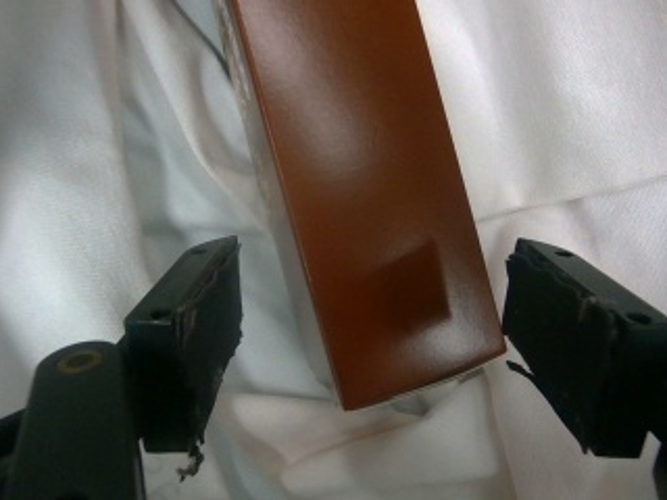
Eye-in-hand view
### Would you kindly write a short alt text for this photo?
A robot gripper's dark, worn fingers on either side of a shiny brown rectangular object lying on wrinkled pale fabric.

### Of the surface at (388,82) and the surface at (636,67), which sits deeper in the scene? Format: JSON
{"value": "surface at (636,67)"}

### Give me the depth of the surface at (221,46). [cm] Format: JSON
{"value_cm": 16.1}

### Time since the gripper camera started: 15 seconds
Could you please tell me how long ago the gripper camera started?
15 seconds ago.

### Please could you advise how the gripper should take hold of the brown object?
Gently, by its two long sides.

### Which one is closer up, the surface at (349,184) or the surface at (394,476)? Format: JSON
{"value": "surface at (349,184)"}

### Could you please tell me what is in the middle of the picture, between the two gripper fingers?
It is a long, glossy brown box-like object with paler sides.

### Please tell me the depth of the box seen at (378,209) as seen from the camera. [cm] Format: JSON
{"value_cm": 11.6}

